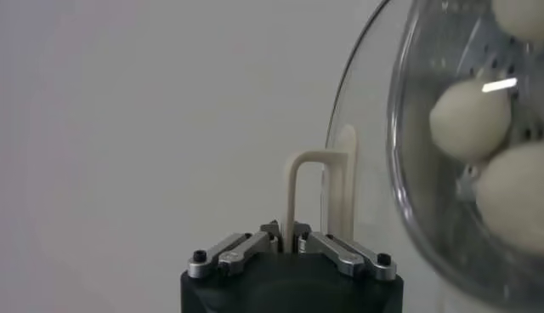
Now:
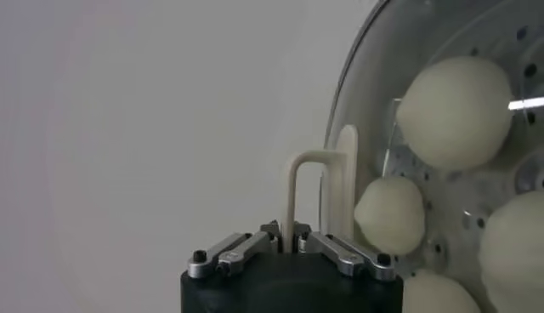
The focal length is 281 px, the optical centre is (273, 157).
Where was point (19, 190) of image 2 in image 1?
[88, 130]
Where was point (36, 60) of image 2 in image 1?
[112, 12]
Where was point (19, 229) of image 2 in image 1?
[85, 167]
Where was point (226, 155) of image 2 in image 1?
[278, 106]
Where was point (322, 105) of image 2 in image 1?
[375, 60]
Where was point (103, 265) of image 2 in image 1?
[156, 207]
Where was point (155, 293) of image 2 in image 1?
[204, 237]
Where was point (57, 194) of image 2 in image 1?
[120, 136]
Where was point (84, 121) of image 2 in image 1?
[149, 68]
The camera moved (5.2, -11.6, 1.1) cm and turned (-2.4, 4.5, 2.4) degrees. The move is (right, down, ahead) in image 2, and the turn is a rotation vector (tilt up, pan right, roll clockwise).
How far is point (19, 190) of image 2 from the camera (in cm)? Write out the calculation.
In image 1: (88, 130)
Lens distortion: small
With the camera's turn undone = (88, 130) rotated by (2.4, -4.5, -2.4) degrees = (52, 125)
Parallax in y = 125 − 190 = -65 px
Pixels from centre = 125 − 157 = -32 px
Depth = (focal length × move down − pixels from centre × move ahead) ÷ parallax = (281 × (-11.6) − (-32) × 1.1) ÷ (-65) = (-3259.6 − (-35.2)) ÷ (-65) = -3224.4 ÷ (-65) = 49.6 cm
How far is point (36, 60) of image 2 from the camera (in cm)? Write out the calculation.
In image 1: (112, 12)
Lens distortion: small
With the camera's turn undone = (112, 12) rotated by (2.4, -4.5, -2.4) degrees = (70, -3)
Parallax in y = -3 − 60 = -63 px
Pixels from centre = -3 − 157 = -160 px
Depth = (focal length × move down − pixels from centre × move ahead) ÷ parallax = (281 × (-11.6) − (-160) × 1.1) ÷ (-63) = (-3259.6 − (-176)) ÷ (-63) = -3083.6 ÷ (-63) = 48.9 cm
